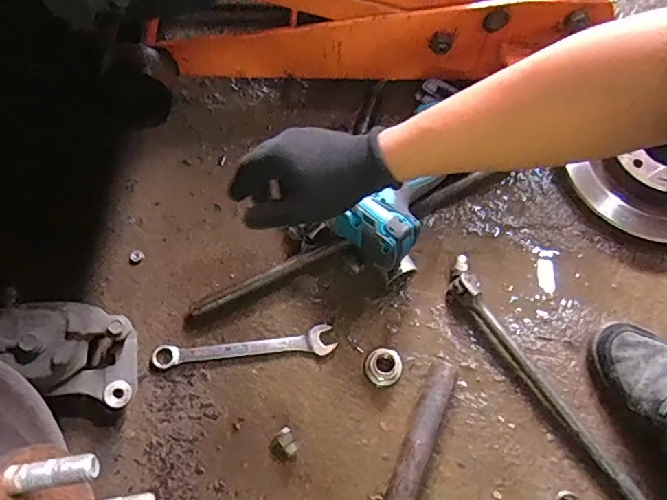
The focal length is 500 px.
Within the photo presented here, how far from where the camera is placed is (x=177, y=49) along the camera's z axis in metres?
0.649

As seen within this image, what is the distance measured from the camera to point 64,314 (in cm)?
47.1

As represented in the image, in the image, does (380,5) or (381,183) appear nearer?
(381,183)

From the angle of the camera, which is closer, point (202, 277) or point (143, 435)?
point (143, 435)

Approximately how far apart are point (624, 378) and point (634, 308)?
0.115m

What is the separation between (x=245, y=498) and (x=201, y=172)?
40.0 centimetres

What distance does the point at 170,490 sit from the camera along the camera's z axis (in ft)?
1.712

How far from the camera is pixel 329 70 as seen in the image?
26.66 inches

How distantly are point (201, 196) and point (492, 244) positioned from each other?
0.379 m

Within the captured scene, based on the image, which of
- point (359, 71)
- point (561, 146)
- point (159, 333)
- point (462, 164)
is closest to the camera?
point (561, 146)

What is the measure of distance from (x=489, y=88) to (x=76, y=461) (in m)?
0.331

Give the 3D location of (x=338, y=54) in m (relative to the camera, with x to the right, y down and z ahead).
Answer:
(0.007, -0.253, 0.647)

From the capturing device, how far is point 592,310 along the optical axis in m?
0.596

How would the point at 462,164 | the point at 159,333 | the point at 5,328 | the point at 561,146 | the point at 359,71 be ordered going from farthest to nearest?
the point at 359,71
the point at 159,333
the point at 5,328
the point at 462,164
the point at 561,146

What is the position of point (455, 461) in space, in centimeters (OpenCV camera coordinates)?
(13.1, 22.6, 53.2)

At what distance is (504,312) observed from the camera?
59.1 cm

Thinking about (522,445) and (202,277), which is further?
(202,277)

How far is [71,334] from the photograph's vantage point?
0.470m

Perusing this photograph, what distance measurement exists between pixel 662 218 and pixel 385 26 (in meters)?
0.420

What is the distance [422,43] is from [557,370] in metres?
0.423

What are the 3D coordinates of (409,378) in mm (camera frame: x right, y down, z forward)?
(86, 146, 566)

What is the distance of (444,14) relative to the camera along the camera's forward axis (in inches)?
23.03

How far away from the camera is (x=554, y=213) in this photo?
633 mm
